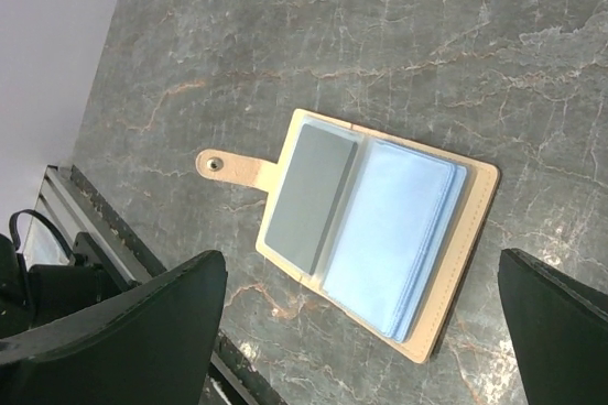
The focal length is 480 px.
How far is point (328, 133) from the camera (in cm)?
29.7
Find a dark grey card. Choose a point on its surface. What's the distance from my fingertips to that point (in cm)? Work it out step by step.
Where the fingertips would meet: at (361, 259), depth ≈ 14.9 cm
Dark grey card: at (324, 152), depth ≈ 29.8 cm
Forward = object depth - fingertip depth = 29.8 - 14.9 = 14.9 cm
Right of the fingertips ≈ -2.5 cm
Down from the fingertips ≈ -5.0 cm
Total distance = sqrt(forward^2 + right^2 + down^2) = sqrt(14.9^2 + (-2.5)^2 + (-5.0)^2) = 15.9 cm
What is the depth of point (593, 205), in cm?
19.8
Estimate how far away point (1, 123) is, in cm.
63.6
